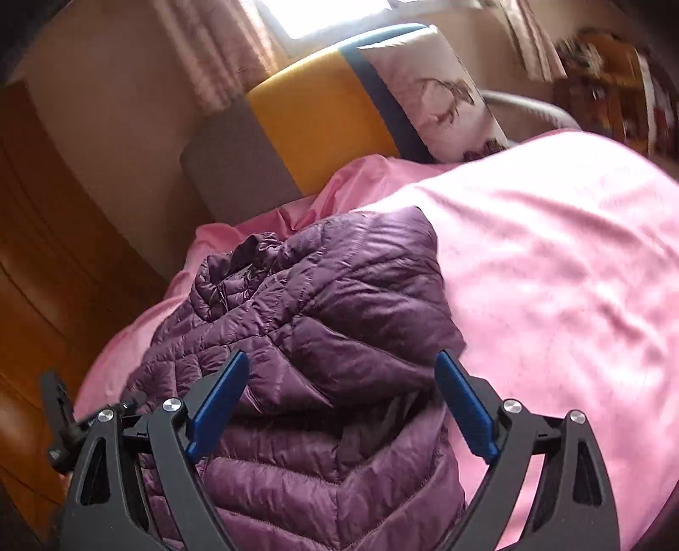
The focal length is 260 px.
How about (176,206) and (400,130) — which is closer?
(400,130)

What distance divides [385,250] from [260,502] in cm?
22.9

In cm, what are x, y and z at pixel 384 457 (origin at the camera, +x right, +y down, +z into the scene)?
(2.9, 10.9, 13.8)

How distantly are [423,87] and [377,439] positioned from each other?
2.898ft

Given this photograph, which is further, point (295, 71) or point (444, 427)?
point (295, 71)

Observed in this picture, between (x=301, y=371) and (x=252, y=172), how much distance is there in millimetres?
879

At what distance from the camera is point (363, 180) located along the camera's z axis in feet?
2.478

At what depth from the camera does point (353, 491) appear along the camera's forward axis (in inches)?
5.01

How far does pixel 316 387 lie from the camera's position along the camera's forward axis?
0.184 meters

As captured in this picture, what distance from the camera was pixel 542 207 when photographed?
0.218 meters

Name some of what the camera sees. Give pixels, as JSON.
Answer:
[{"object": "wooden wall", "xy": [43, 254]}]

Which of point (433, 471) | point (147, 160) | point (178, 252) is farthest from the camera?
point (178, 252)

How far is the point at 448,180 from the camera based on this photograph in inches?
12.79

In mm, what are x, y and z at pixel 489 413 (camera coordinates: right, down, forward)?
(50, 42, 68)

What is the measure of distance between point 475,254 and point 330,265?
5.67 inches

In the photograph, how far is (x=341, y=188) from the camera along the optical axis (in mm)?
799

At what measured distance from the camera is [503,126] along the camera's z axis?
2.262 feet

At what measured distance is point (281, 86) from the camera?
2.371 ft
